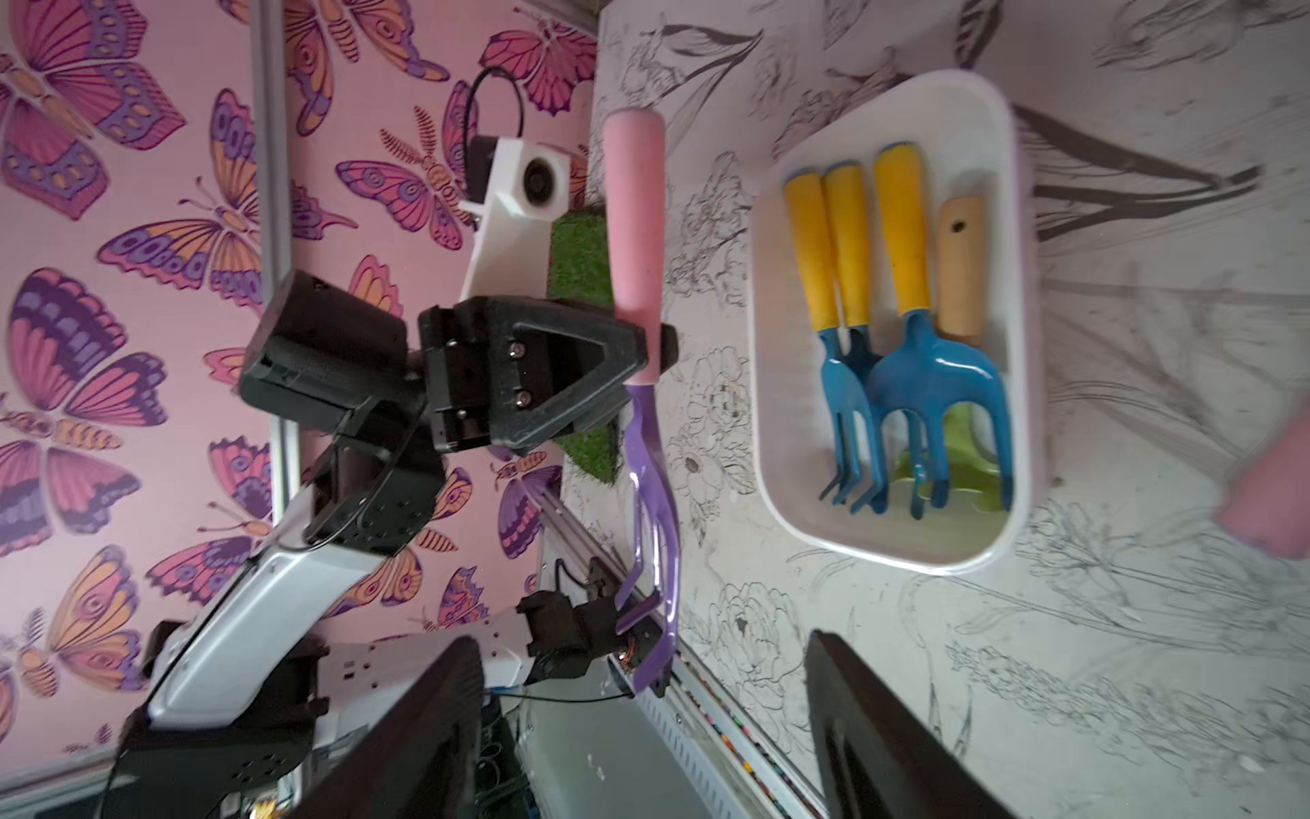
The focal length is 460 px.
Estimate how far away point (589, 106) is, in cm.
74.7
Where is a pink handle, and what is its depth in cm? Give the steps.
Pixel: (634, 126)
Edges: (608, 246), (663, 246)
Apparent span = 663 - 608 = 55 px
True span ~ 2.1 cm
Depth = focal length * true span / apparent span = 460 * 2.1 / 55 = 17.6 cm
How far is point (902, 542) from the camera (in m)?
0.268
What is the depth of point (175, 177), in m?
0.517
